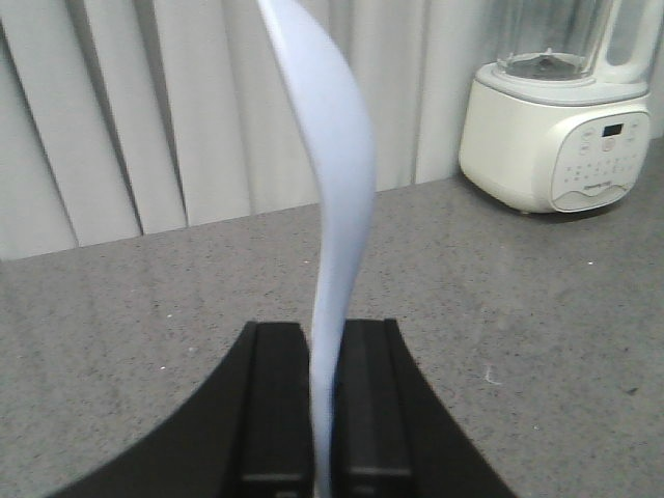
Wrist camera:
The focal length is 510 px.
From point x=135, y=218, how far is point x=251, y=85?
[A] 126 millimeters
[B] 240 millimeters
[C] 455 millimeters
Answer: [B]
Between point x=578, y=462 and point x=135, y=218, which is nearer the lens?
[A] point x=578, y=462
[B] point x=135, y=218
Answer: [A]
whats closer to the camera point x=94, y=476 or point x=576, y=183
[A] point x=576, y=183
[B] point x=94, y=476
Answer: [B]
